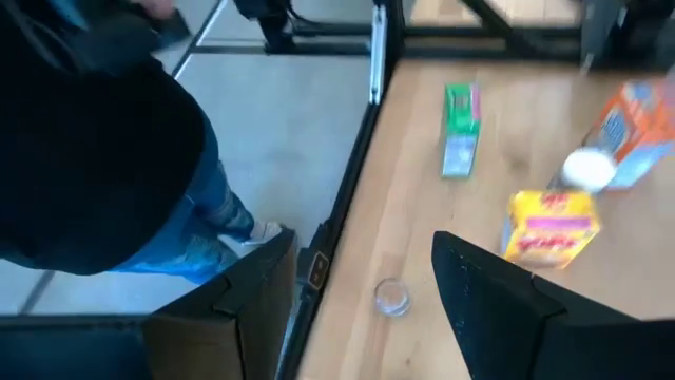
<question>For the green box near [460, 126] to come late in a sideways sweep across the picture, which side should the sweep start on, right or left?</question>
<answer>left</answer>
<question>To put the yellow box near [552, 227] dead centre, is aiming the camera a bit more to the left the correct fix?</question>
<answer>no</answer>
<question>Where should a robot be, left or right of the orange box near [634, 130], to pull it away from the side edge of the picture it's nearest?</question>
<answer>left</answer>
